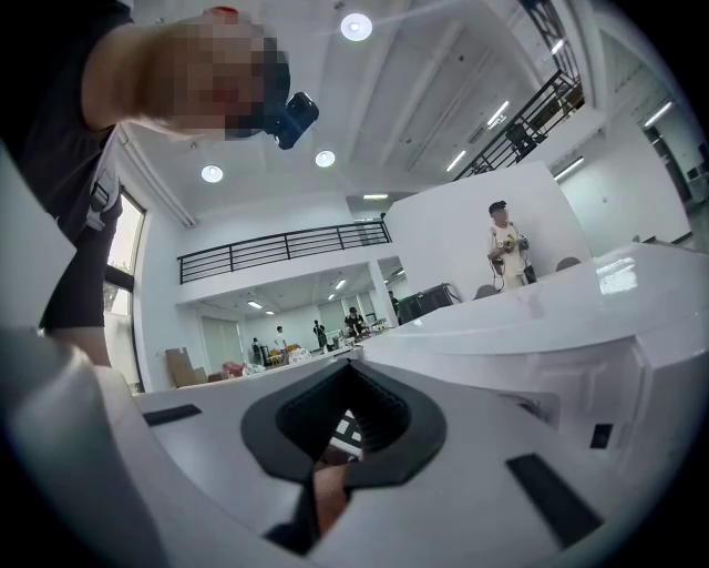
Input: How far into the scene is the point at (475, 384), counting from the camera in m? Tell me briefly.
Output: About 0.10 metres.
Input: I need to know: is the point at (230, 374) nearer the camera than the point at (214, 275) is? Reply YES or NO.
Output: NO.
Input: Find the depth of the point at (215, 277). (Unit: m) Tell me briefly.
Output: Depth: 3.56 metres.
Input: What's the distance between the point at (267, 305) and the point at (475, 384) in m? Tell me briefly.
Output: About 6.45 metres.
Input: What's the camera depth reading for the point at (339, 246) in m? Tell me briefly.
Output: Maybe 4.71 metres.
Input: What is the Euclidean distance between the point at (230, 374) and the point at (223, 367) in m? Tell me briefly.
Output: roughly 0.44 metres
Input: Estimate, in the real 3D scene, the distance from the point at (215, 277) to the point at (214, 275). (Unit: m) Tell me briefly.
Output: About 0.07 metres, straight-line.
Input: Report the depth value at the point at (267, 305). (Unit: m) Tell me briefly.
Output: Looks like 5.65 metres.
